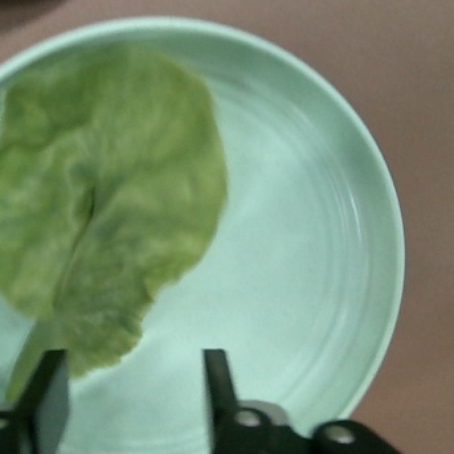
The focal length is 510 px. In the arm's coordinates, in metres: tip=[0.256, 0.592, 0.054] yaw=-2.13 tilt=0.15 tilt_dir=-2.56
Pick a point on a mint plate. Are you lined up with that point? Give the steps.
Mint plate: at (326, 265)
Going straight down, the gripper lands at: (127, 324)
Error right in the image ≈ 0.086 m
Error up in the image ≈ 0.015 m
Image right, in the arm's axes = (cos(yaw), sin(yaw)) = (cos(-2.13), sin(-2.13)) = (-0.531, -0.848)
Image up, in the arm's axes = (-sin(yaw), cos(yaw)) = (0.848, -0.531)
Move = error right × image right + error up × image up = 0.086 × (-0.531, -0.848) + 0.015 × (0.848, -0.531) = (-0.033, -0.081) m
New position = tip + move = (0.256, 0.592) + (-0.033, -0.081) = (0.223, 0.511) m
Distance to move = √((-0.033)² + (-0.081)²) = 0.087 m
Lined up (within 0.02 m)? 0.087 ≥ 0.02, so no
